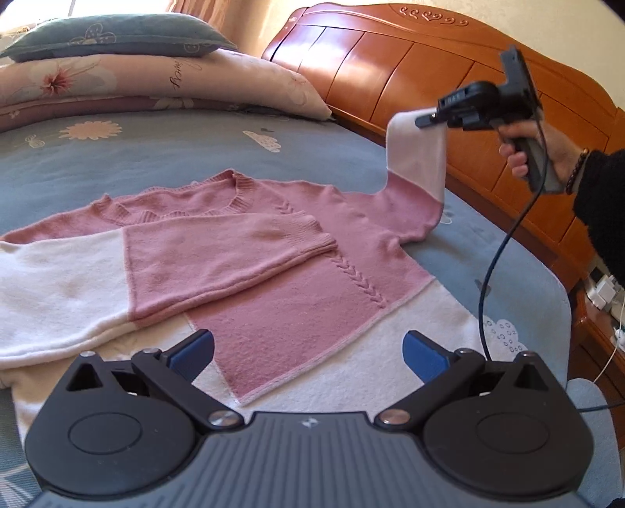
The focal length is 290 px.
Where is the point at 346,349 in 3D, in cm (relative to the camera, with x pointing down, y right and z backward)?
(6.8, 3.0, -22.6)

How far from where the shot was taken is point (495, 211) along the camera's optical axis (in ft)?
2.33

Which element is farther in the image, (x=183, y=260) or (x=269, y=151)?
(x=269, y=151)

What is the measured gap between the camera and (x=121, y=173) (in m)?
0.34

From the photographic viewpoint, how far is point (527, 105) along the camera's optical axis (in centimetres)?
22.8

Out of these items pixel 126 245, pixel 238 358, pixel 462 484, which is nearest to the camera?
pixel 462 484

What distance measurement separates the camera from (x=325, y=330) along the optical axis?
0.23m

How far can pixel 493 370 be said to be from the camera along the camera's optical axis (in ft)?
0.26

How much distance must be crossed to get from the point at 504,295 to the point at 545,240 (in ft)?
1.35

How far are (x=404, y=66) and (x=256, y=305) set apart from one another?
1.04 metres

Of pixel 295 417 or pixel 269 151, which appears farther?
pixel 269 151

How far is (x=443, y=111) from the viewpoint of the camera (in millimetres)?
308

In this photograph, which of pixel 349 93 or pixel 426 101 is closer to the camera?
pixel 426 101

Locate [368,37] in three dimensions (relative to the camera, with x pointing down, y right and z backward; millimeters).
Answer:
(-950, 248, -928)

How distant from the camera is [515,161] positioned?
0.877 feet

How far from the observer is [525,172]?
26.1 centimetres

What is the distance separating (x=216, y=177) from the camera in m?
0.38

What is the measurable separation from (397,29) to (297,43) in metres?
0.57

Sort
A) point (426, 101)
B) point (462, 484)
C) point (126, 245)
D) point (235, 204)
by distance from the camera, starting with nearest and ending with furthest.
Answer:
1. point (462, 484)
2. point (126, 245)
3. point (235, 204)
4. point (426, 101)

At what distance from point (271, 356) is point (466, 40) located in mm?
1140

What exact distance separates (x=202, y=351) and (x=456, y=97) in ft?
1.22

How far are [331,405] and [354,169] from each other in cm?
53.3

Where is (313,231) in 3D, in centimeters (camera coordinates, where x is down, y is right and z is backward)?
(-3.8, 0.5, -34.0)
